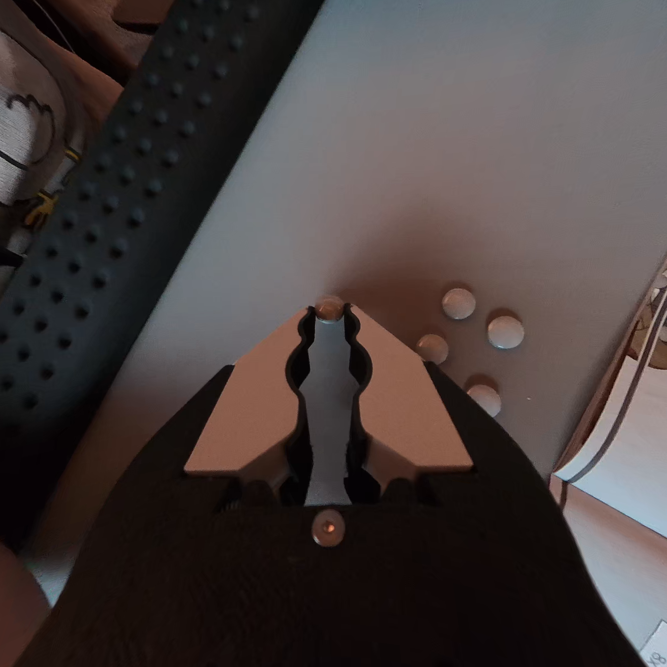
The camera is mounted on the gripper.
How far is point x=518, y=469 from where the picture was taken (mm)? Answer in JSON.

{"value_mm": 63}

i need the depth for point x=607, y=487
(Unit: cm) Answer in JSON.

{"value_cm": 11.9}

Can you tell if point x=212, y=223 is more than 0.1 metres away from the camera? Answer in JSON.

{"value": true}

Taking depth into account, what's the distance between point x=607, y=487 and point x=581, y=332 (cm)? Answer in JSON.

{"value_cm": 6.7}

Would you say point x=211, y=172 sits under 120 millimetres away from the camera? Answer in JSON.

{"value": false}

